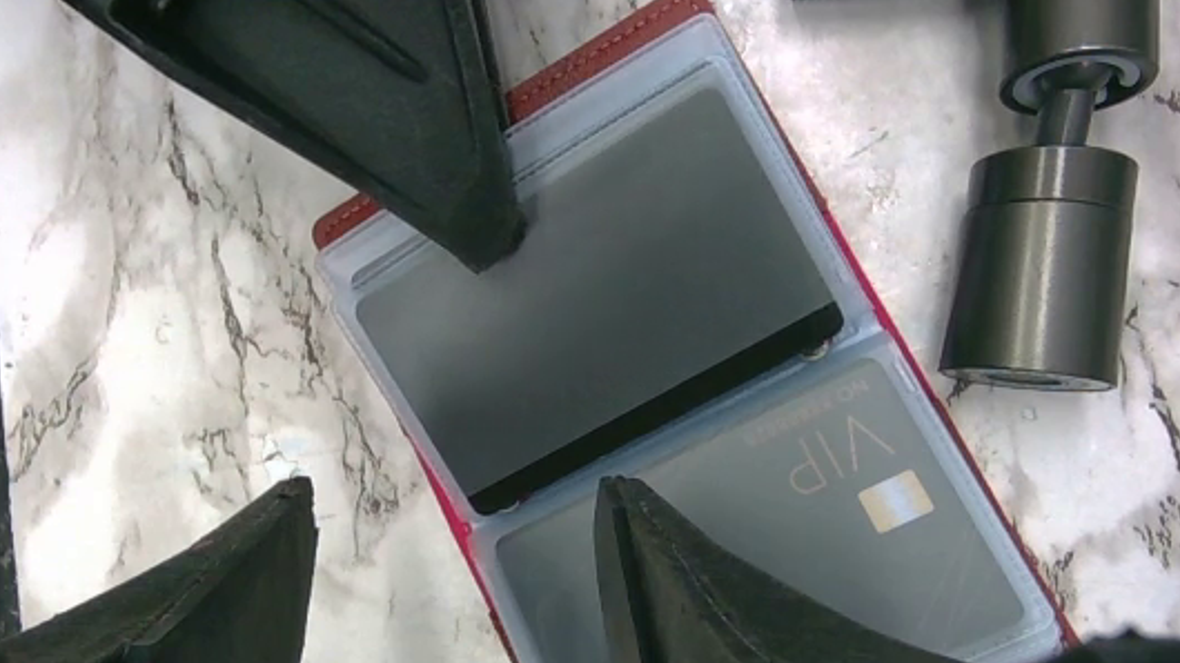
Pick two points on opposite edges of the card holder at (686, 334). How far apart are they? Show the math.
Actual size ≈ 9.8 cm
Opposite edges: (456, 520), (882, 313)
Size in pixels = sqrt((882 - 456)^2 + (520 - 313)^2) = 474 px
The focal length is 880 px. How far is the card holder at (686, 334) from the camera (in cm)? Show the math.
Depth = focal length * actual size / size in pixels = 880 * 9.8 / 474 = 18.2 cm
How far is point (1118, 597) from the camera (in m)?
0.162
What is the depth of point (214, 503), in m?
0.223
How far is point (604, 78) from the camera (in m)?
0.179
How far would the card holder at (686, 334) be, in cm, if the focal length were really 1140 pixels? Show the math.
Depth = focal length * actual size / size in pixels = 1140 * 9.8 / 474 = 23.6 cm
